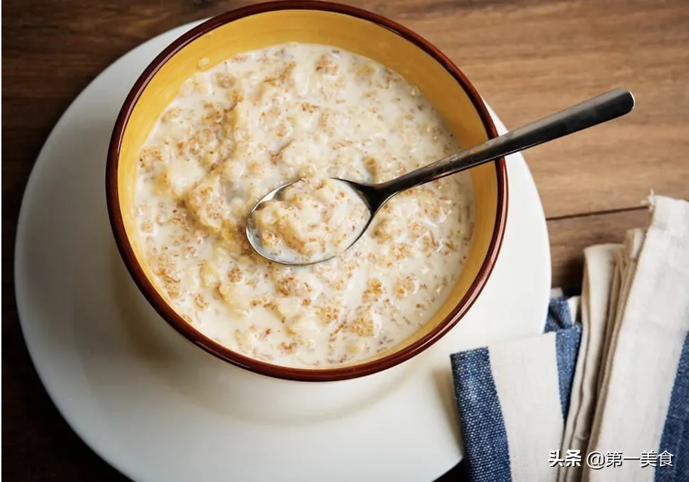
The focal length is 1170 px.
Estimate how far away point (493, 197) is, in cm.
46.4
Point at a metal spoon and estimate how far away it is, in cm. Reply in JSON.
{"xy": [469, 158], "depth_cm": 45.2}
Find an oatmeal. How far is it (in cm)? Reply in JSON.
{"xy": [279, 148], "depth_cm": 47.6}
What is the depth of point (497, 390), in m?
0.484
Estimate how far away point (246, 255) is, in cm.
46.1
